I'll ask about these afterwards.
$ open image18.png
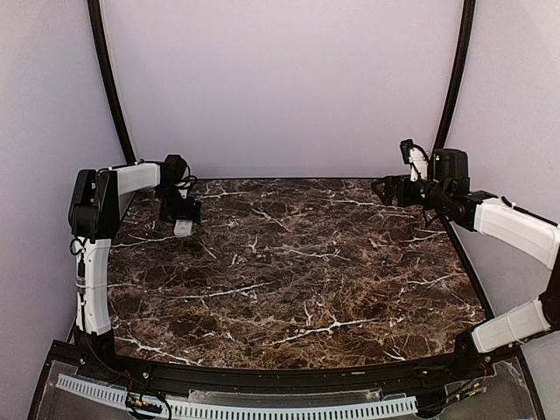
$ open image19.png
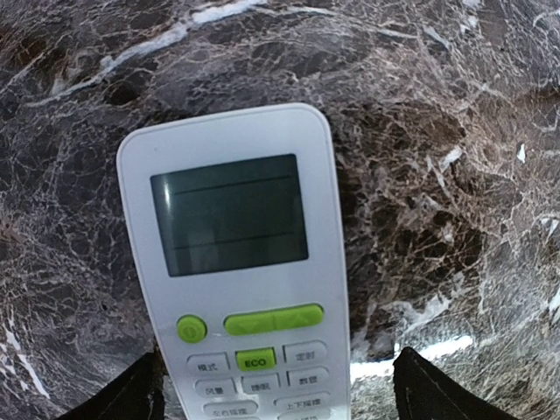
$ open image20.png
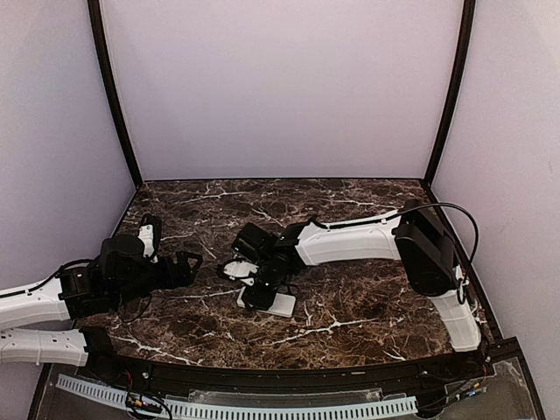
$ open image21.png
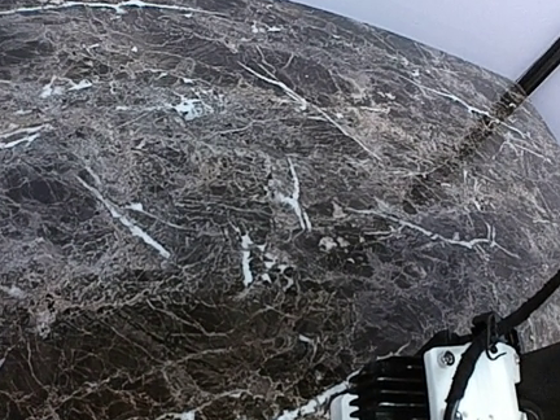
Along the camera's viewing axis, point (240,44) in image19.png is 82 millimetres out.
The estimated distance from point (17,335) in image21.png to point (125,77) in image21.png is 231 millimetres.
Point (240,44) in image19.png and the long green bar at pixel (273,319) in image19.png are 81 millimetres apart.
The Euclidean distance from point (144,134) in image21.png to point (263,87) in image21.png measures 140 millimetres.
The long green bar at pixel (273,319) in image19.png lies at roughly 78 millimetres from the camera.
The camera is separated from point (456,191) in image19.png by 90 millimetres.
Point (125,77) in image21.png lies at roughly 351 millimetres from the camera.
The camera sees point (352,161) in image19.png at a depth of 88 millimetres.
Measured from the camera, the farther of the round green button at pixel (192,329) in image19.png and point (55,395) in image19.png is point (55,395) in image19.png.
